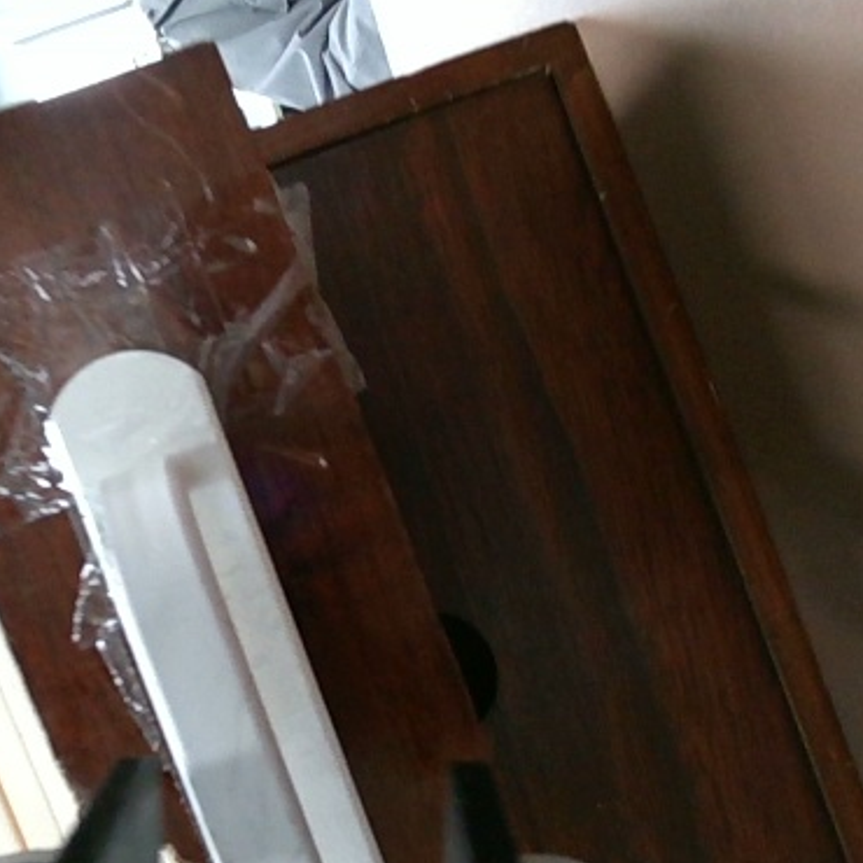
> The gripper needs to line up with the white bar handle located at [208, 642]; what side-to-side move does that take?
Left 1.4 centimetres.
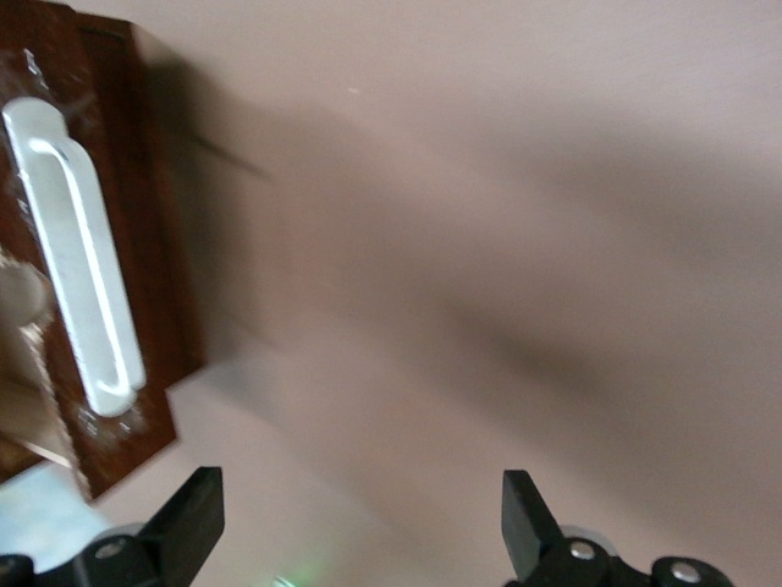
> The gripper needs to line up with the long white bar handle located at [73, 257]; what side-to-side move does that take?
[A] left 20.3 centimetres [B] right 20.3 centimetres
[A] left 20.3 centimetres
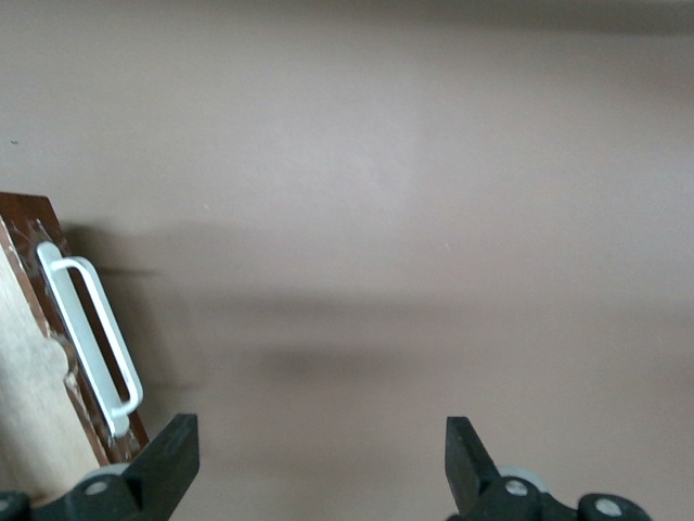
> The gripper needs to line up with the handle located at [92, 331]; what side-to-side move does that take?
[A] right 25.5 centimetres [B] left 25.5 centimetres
[B] left 25.5 centimetres
